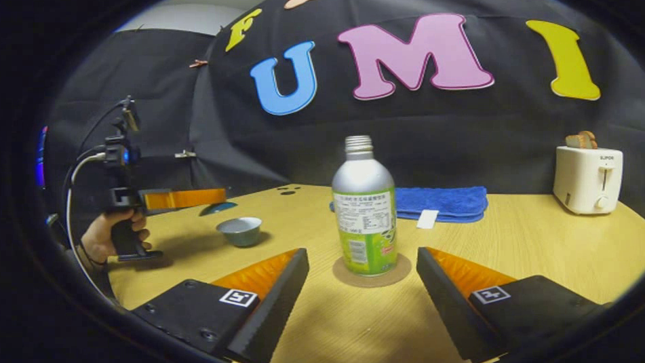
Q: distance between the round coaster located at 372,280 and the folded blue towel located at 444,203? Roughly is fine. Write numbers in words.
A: twenty-four centimetres
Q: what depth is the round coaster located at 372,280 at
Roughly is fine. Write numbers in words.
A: twenty-two centimetres
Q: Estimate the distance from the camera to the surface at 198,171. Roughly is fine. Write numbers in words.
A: ninety-six centimetres
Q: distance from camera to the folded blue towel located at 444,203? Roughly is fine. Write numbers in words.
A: thirty-seven centimetres
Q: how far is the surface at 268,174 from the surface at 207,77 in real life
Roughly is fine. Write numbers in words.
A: sixty-four centimetres
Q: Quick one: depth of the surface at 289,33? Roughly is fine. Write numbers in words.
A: fifty-five centimetres
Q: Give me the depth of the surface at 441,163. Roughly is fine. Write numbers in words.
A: forty-six centimetres
